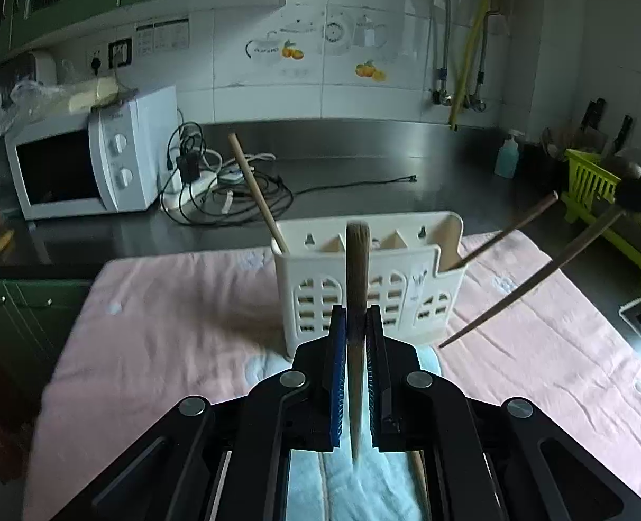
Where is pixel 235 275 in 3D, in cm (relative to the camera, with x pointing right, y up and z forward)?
(-12.5, -2.4, 47.0)

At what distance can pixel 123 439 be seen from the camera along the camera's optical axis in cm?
24.6

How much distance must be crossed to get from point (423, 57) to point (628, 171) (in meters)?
0.70

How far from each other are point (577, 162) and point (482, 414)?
0.84m

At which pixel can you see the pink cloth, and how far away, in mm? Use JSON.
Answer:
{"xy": [154, 346], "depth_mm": 352}

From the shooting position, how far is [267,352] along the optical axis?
1.174 ft

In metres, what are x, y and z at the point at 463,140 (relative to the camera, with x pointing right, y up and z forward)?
(0.490, 0.414, 0.999)

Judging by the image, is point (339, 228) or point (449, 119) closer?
point (339, 228)

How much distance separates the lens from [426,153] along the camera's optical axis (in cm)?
101.5

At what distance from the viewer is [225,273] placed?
47.3 cm

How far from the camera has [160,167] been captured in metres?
0.68

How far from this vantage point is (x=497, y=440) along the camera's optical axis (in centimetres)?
6.0

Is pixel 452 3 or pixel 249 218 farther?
pixel 452 3

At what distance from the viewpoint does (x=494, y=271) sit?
0.47 m

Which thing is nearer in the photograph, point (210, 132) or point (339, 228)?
point (339, 228)

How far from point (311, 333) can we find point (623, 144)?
106.1cm

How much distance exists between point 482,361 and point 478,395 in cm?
5.0

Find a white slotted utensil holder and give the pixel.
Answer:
(375, 271)

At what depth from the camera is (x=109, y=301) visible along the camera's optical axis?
407 mm
